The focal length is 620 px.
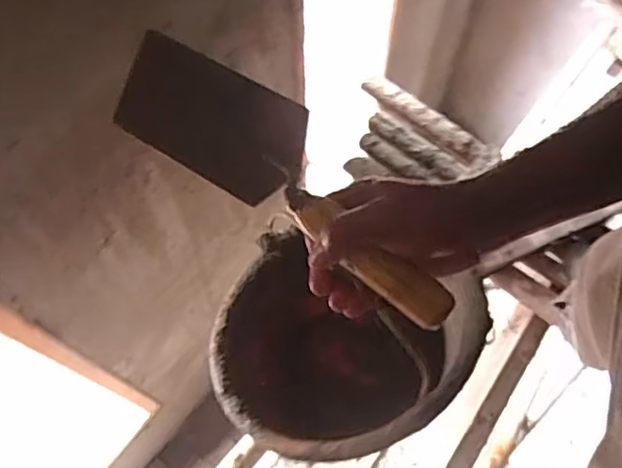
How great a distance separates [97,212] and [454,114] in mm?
1719

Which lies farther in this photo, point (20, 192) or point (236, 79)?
point (20, 192)

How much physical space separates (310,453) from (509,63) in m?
2.12

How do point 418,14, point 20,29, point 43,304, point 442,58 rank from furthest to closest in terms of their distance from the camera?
point 442,58
point 418,14
point 43,304
point 20,29

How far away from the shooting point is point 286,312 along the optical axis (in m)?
0.78

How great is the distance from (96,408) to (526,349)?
55.41 inches

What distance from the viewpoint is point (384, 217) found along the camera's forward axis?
409 mm

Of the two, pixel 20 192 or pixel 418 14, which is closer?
pixel 20 192

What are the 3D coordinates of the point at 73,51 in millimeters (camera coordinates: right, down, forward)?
(-316, -243, 832)

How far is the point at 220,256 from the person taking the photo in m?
1.75

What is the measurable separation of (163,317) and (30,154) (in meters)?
0.89

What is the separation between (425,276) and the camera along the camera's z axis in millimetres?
418

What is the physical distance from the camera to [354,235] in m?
0.41

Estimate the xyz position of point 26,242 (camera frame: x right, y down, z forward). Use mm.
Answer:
(-465, 15, 1023)

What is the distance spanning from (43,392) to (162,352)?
1.254ft

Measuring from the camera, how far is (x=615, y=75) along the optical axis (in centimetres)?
181.4

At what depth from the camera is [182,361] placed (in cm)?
206.5

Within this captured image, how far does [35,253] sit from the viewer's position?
1.06 m

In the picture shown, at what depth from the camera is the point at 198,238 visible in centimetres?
158.2

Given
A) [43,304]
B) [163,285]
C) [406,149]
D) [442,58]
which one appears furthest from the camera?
[442,58]

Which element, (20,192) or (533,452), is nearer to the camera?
(20,192)

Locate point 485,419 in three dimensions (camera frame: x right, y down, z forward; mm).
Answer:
(312, 330, 1115)

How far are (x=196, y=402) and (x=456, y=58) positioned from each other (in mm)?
1607
